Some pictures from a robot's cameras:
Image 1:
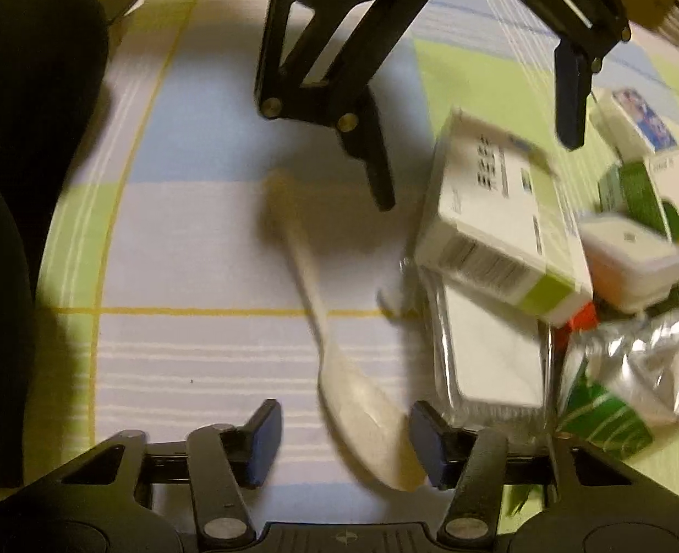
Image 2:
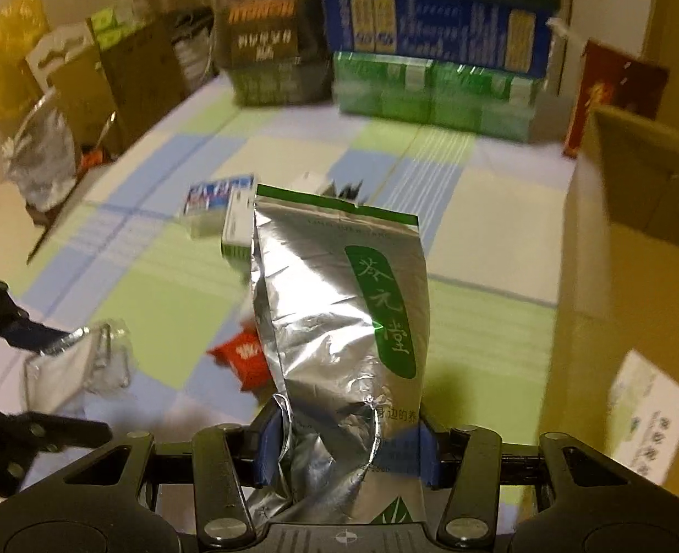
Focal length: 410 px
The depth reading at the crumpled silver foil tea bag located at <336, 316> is 0.137 m.
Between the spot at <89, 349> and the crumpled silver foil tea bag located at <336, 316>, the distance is 0.156 m.
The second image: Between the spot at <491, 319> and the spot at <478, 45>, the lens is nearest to the spot at <491, 319>.
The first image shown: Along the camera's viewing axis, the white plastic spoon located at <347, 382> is 0.173 m out.
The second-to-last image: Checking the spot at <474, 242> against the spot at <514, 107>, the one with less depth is the spot at <474, 242>.
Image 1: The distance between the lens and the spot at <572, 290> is 0.145 m.
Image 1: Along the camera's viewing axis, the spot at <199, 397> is 0.165 m out.
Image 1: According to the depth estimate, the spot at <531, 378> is 0.151 m from the camera.
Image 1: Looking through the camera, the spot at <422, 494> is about 0.159 m away.
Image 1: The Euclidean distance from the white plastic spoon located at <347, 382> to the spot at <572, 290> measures 0.101 m.
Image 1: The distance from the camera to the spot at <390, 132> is 0.239 m.
